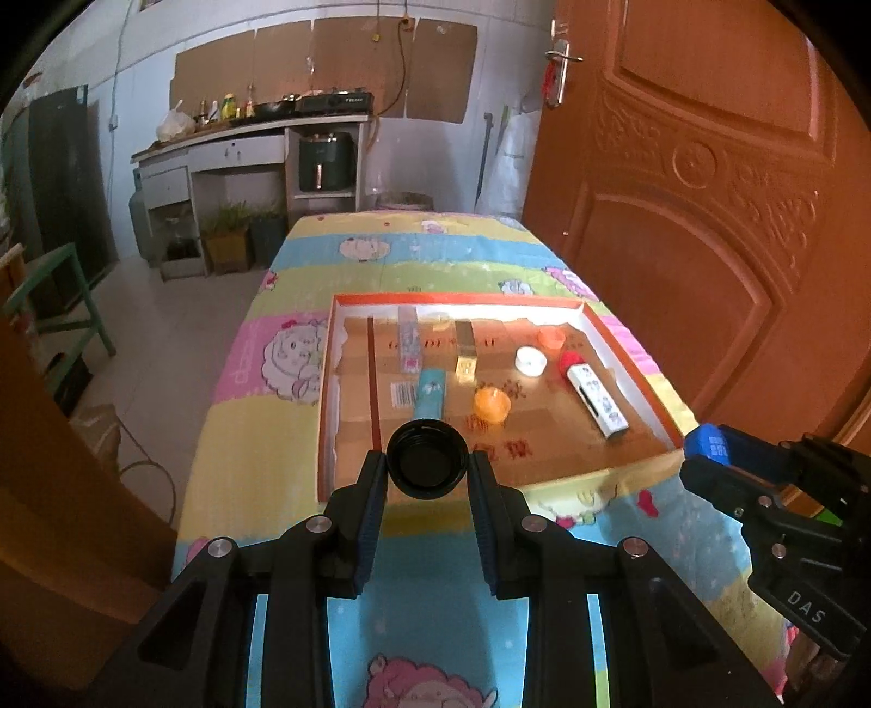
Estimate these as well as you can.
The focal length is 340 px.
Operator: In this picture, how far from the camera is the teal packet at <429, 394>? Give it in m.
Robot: Approx. 0.266 meters
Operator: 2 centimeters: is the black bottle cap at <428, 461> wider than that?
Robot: Yes
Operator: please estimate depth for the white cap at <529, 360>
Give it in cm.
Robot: Approx. 31.4 centimeters
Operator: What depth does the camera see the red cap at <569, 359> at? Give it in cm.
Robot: Approx. 32.1 centimeters
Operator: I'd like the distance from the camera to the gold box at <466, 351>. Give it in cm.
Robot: Approx. 30.4 centimeters
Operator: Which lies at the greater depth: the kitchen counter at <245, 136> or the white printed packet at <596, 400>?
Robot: The kitchen counter
